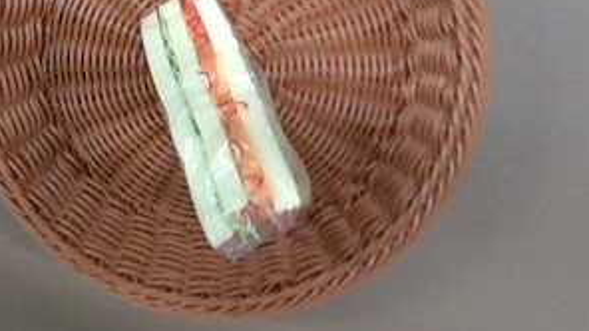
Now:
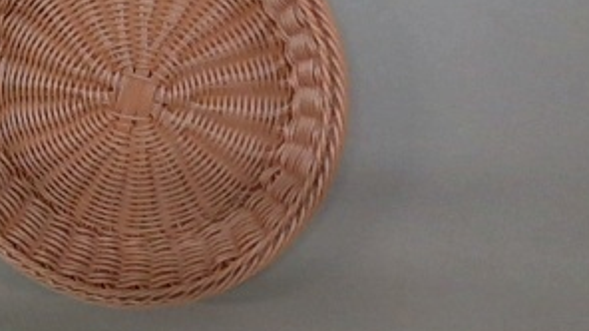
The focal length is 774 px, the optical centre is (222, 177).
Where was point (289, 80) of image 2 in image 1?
[403, 90]
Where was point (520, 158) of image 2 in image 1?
out of view
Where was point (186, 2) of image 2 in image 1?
out of view
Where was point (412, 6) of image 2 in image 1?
[570, 37]
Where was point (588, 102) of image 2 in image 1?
out of view
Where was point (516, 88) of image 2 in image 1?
out of view
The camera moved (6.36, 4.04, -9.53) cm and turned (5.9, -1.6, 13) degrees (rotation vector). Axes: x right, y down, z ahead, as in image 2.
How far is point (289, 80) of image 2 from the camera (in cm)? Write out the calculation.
In image 1: (403, 90)
Lens distortion: small
With the camera's turn undone = (403, 90) rotated by (-5.9, 1.6, -13) degrees = (409, 128)
Disparity in x = 409 − 289 = 120 px
Pixels from centre = 409 − 222 = 187 px
Depth = (focal length × move right − pixels from centre × move ahead) ÷ disparity = (774 × 6.36 − 187 × (-9.53)) ÷ 120 = (4922.64 − (-1782.11)) ÷ 120 = 6704.75 ÷ 120 = 55.9 cm
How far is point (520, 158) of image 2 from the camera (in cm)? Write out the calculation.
In image 1: out of view, so can't triangulate
Depth ≈ 57.4 cm
